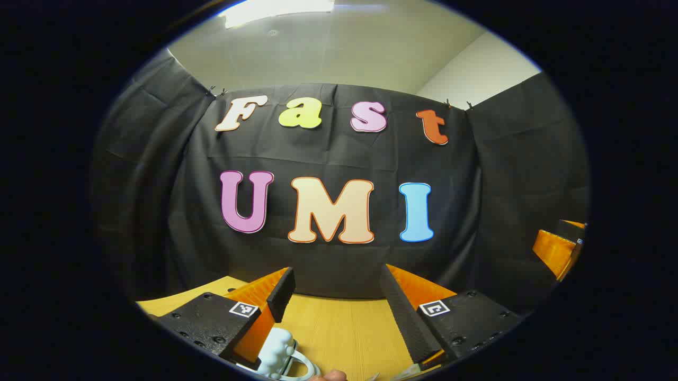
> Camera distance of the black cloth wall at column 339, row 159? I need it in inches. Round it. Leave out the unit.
28
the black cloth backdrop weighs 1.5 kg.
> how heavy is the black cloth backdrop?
1.5 kg
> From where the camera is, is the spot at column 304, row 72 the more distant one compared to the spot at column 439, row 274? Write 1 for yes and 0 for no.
1
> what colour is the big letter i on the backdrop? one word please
blue
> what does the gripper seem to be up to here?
maybe reaching for something on the table
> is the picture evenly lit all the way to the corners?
no, the corners are black because the fisheye view only fills an oval in the middle.
